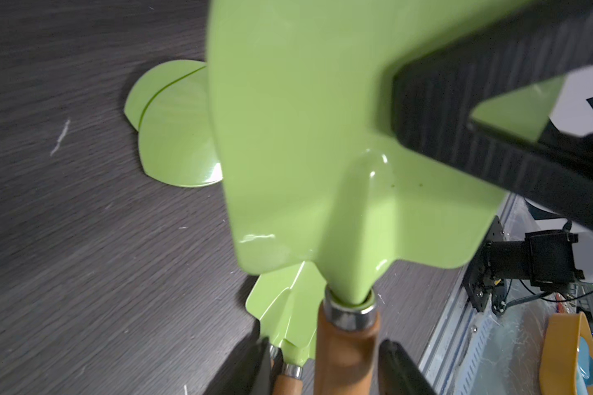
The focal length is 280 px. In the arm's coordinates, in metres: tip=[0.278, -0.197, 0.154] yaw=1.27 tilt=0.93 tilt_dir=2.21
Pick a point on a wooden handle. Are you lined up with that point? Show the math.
Wooden handle: pixel (332, 363)
Spot straight below the gripper: (319, 359)
Offset right in the picture ≈ -0.008 m (measured parallel to the ground, though from here the point appears right of the landing spot)
Offset up in the picture ≈ 0.004 m
Picture right, in the arm's axes = (cos(yaw), sin(yaw)) = (cos(1.27), sin(1.27)) = (0.296, 0.955)
Picture up, in the arm's axes = (-sin(yaw), cos(yaw)) = (-0.955, 0.296)
Move = offset right · picture right + offset up · picture up = -0.008 · (0.296, 0.955) + 0.004 · (-0.955, 0.296) = (-0.006, -0.006) m
Goal = tip + move = (0.278, -0.197) + (-0.006, -0.006) = (0.272, -0.203) m
Length of the move = √((-0.006)² + (-0.006)²) = 0.008 m
Lined up (within 0.02 m)? 0.008 < 0.02, so yes
